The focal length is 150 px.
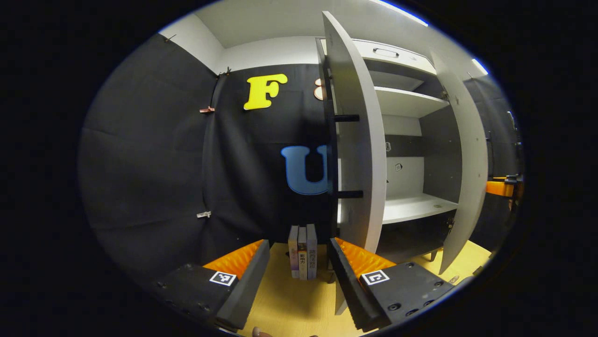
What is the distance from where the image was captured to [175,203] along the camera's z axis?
0.548 meters

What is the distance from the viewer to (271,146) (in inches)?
33.31

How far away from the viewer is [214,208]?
2.668 ft

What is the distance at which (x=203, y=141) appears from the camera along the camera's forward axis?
774mm

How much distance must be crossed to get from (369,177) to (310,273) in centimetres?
58.2

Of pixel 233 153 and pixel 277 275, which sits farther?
pixel 233 153

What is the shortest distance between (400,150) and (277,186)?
2.302ft

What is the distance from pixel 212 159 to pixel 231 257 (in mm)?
862

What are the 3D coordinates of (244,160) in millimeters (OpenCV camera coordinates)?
(-323, -70, 840)

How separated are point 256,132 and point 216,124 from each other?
0.281 m

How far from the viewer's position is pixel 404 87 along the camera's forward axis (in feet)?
1.655

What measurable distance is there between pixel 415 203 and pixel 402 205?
0.239 feet

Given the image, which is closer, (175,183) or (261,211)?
(175,183)

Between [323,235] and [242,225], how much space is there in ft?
1.704

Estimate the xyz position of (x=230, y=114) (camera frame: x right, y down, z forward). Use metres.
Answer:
(-0.432, -0.402, 0.811)

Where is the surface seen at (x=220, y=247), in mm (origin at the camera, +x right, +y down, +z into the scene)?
(-542, 601, 805)

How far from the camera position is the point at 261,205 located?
0.866 metres

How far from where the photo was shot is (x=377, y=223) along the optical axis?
0.423 feet

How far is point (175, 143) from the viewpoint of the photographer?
558 millimetres

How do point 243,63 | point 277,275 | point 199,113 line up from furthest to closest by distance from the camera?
1. point 243,63
2. point 199,113
3. point 277,275

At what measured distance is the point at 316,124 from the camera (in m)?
0.830

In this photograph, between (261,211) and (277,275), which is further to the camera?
(261,211)

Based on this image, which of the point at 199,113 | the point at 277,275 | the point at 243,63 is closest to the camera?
the point at 277,275
